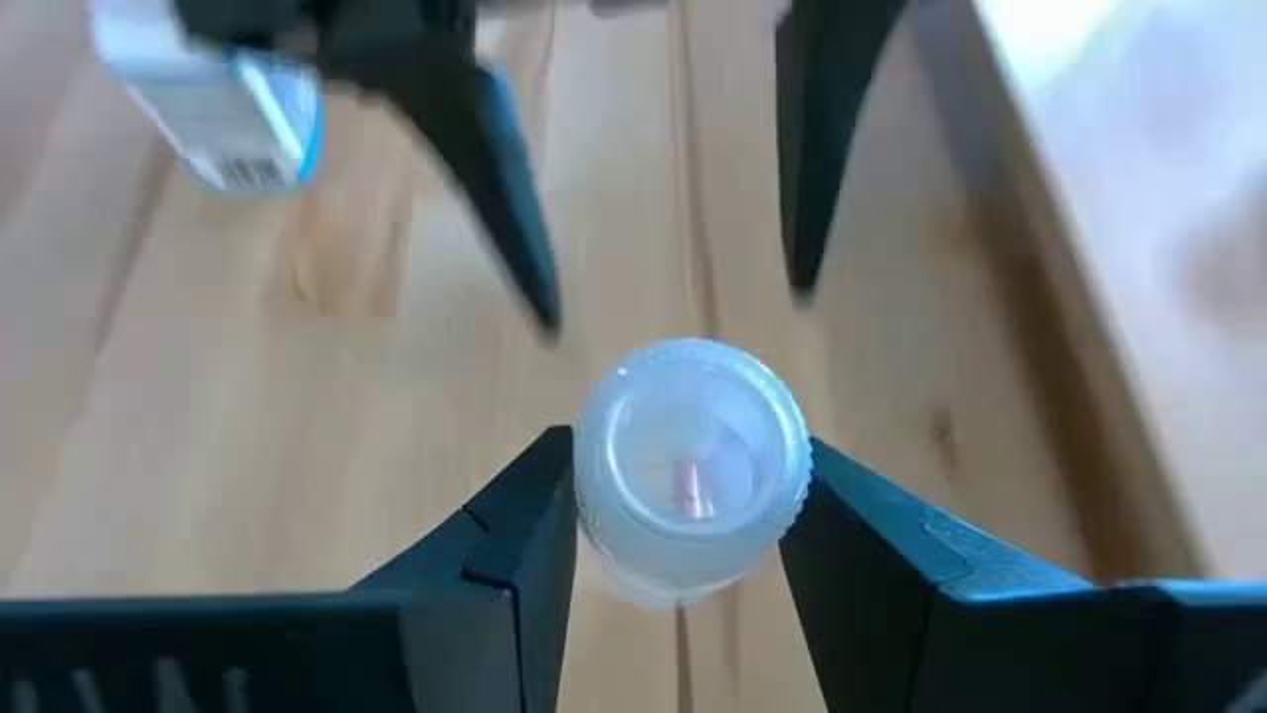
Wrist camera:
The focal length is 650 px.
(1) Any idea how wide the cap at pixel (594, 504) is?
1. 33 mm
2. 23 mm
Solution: 1.
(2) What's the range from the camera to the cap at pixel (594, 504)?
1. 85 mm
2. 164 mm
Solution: 1.
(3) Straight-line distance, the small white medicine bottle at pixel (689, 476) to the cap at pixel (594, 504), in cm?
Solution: 1.3 cm
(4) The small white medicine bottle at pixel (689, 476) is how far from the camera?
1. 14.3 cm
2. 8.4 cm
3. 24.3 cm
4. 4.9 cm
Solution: 2.
